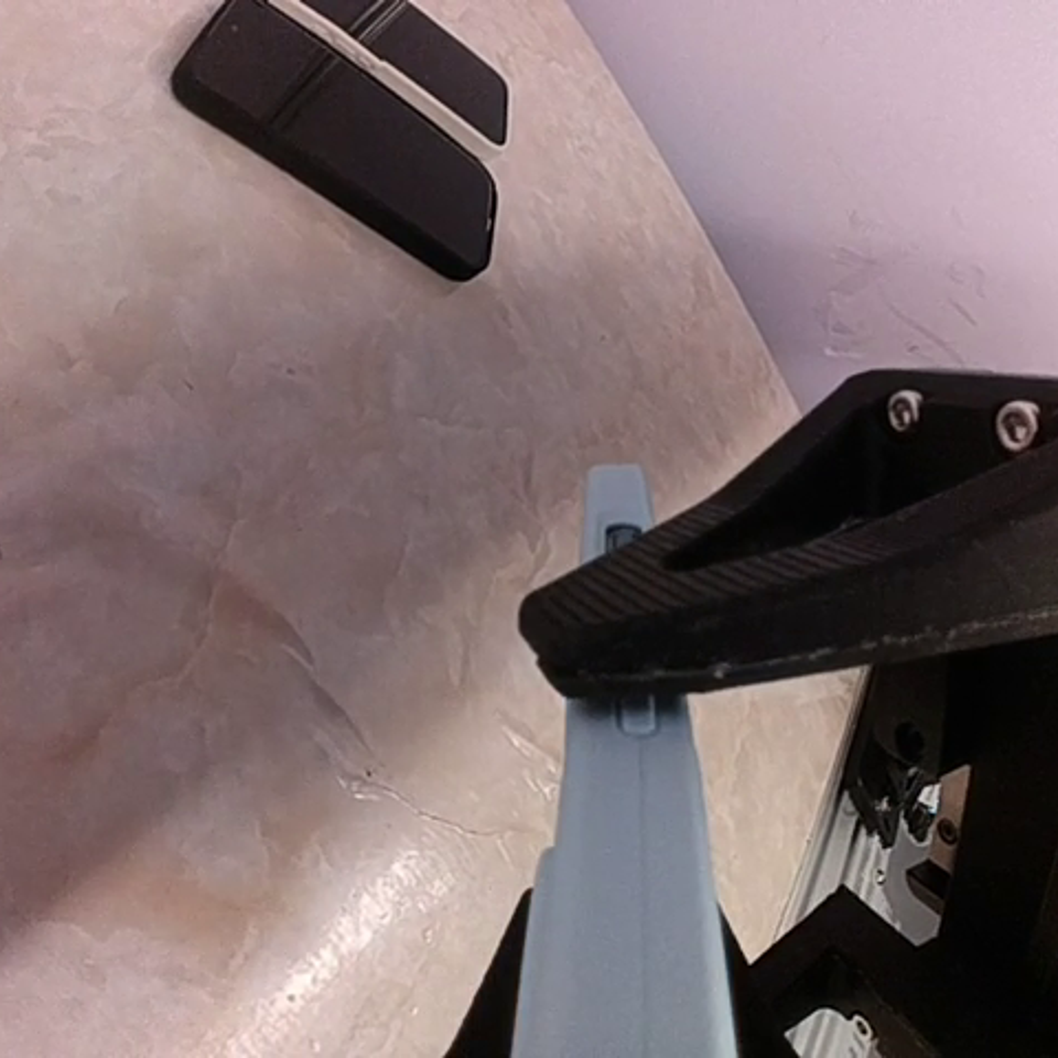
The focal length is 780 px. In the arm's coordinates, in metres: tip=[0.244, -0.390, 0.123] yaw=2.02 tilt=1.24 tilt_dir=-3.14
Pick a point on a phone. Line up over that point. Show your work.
Phone: pixel (261, 78)
Spot straight below the gripper: (241, 916)
Error right in the image ≈ -0.078 m, after correcting for the viewing angle (in raw pixels, the point is right of the landing spot)
Error up in the image ≈ 0.259 m
Image right, in the arm's axes = (cos(yaw), sin(yaw)) = (cos(2.02), sin(2.02)) = (-0.434, 0.901)
Image up, in the arm's axes = (-sin(yaw), cos(yaw)) = (-0.901, -0.434)
Move = error right × image right + error up × image up = -0.078 × (-0.434, 0.901) + 0.259 × (-0.901, -0.434) = (-0.200, -0.183) m
Target = tip + move = (0.244, -0.390) + (-0.200, -0.183) = (0.044, -0.573) m
Distance to move = √((-0.200)² + (-0.183)²) = 0.271 m
Lined up before moving (within 0.02 m)? 0.271 ≥ 0.02, so no
